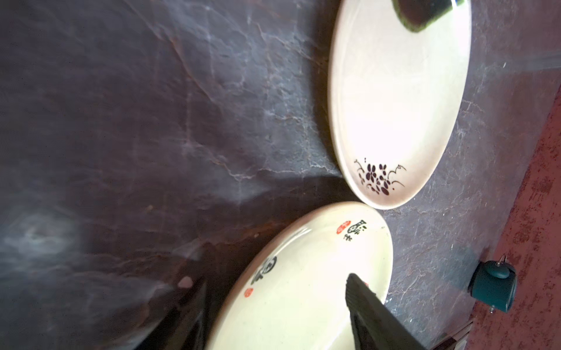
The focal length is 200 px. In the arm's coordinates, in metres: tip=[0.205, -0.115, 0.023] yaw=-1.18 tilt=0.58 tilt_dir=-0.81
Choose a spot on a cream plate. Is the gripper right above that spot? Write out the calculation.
Cream plate: pixel (398, 72)
Going straight down, the gripper lands at: (265, 272)
Error right in the image ≈ 0.105 m
Error up in the image ≈ 0.100 m
Image right, in the arm's axes = (cos(yaw), sin(yaw)) = (cos(-1.18), sin(-1.18)) = (0.381, -0.925)
Image up, in the arm's axes = (-sin(yaw), cos(yaw)) = (0.925, 0.381)
Move = error right × image right + error up × image up = 0.105 × (0.381, -0.925) + 0.100 × (0.925, 0.381) = (0.133, -0.059) m
Goal = tip + move = (0.205, -0.115) + (0.133, -0.059) = (0.338, -0.174) m
Length of the move = √(0.133² + (-0.059)²) = 0.145 m
Lined up (within 0.02 m)? 0.145 ≥ 0.02, so no
